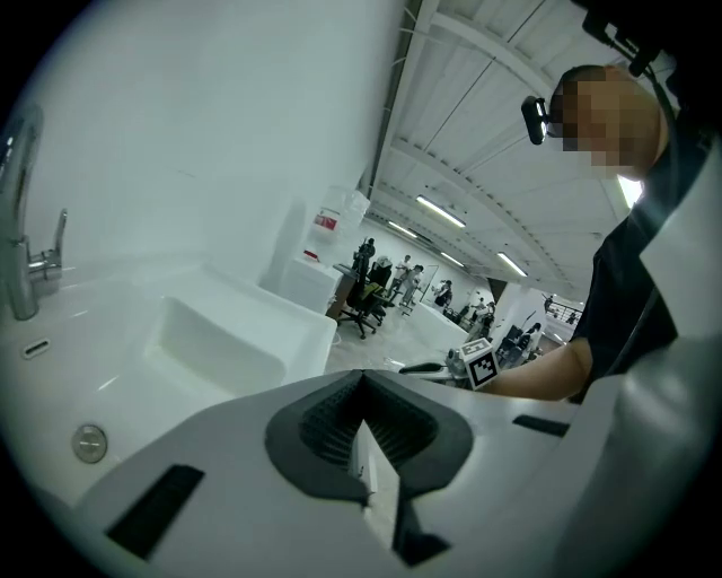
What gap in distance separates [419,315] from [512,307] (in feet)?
10.608

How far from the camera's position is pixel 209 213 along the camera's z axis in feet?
1.334

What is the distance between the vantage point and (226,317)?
1.026ft

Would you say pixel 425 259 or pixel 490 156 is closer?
pixel 490 156

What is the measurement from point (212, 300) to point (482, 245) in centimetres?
574.8

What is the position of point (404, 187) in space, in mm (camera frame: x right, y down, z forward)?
(1044, -2426, 3732)

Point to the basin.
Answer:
(191, 338)

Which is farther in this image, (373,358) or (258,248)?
(373,358)

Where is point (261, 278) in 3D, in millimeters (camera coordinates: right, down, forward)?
(-620, -59, 968)

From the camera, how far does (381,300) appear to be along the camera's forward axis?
2324 mm

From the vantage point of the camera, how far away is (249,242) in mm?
703

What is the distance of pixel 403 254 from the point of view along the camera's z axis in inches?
183.04

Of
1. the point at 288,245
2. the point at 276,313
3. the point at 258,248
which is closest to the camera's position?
the point at 276,313

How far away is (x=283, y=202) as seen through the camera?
2.717 feet

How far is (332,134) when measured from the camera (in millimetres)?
890

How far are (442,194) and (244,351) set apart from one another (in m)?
4.064

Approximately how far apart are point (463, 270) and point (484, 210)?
7.126ft

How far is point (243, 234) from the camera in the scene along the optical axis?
0.629 m
